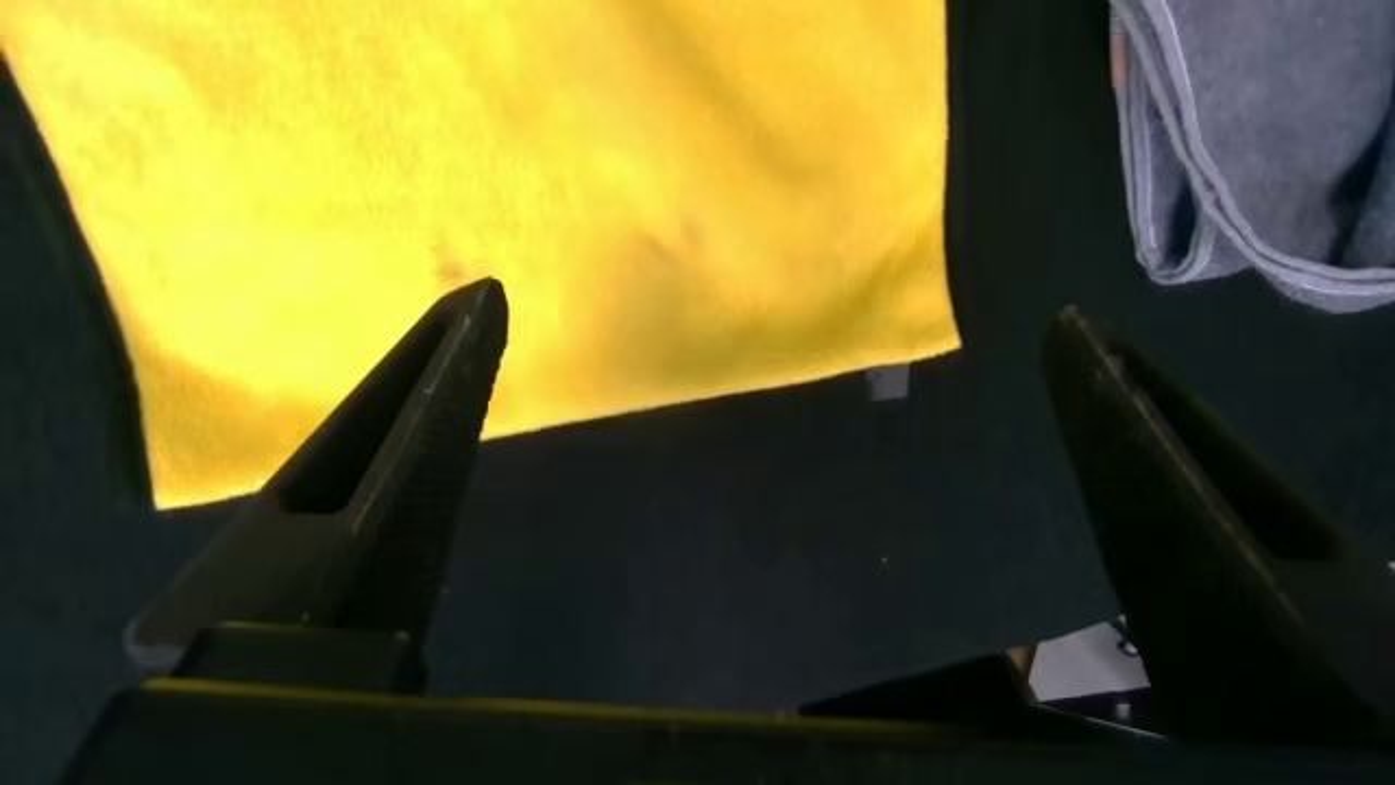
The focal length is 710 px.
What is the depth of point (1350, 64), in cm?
27.1
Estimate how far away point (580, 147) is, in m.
0.222
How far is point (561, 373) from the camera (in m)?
0.251
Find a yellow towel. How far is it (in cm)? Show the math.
Location: (546, 177)
Edge pixels: (91, 254), (943, 221)
Size in pixels = sqrt((943 - 91)^2 + (254 - 221)^2) = 853 px
True size: about 27.8 cm
Depth = focal length * true size / size in pixels = 710 * 27.8 / 853 = 23.1 cm
